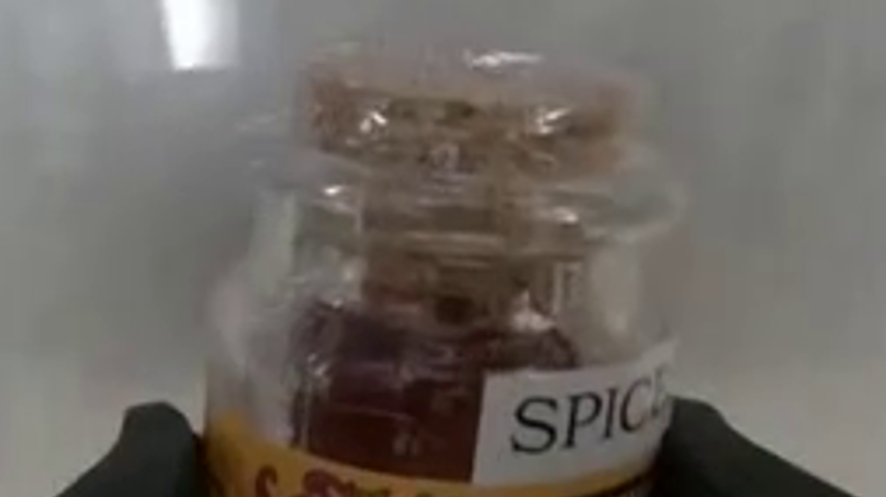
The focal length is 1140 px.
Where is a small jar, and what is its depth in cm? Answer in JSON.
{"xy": [439, 334], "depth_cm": 7.7}
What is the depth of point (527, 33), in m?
0.112
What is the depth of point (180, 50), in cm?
11.3
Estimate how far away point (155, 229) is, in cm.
11.9
